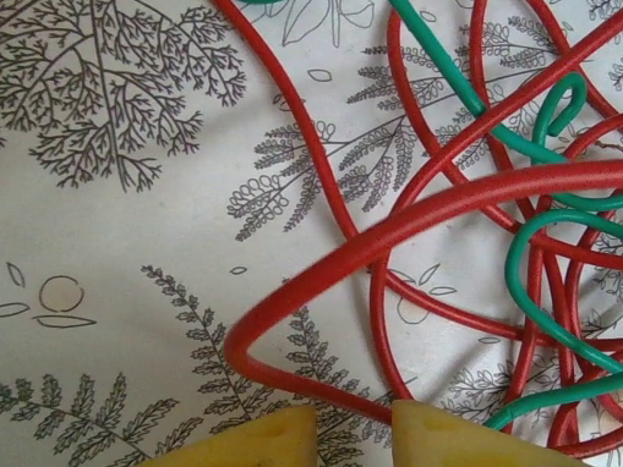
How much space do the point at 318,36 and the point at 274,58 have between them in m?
0.013

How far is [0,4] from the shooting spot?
0.099 metres

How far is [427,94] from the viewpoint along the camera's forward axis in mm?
118

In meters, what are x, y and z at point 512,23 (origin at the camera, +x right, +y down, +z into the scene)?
(0.055, -0.057, 0.127)

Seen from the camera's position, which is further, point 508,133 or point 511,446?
point 508,133

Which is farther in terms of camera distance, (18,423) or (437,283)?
(437,283)

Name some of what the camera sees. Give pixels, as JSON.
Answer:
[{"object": "red cables", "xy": [476, 203]}]

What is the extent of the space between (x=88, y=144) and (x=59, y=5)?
0.030 metres

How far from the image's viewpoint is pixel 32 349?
91 mm

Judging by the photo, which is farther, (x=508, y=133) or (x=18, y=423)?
(x=508, y=133)

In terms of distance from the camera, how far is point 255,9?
0.365 ft

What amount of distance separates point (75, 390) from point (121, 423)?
0.035 feet

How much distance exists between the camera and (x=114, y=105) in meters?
0.101

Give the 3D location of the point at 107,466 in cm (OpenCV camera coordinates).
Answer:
(-3.8, 4.4, 9.0)

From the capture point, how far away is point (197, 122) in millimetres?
104

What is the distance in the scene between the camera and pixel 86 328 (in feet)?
0.306

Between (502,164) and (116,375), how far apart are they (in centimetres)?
10.0

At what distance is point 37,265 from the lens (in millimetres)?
93
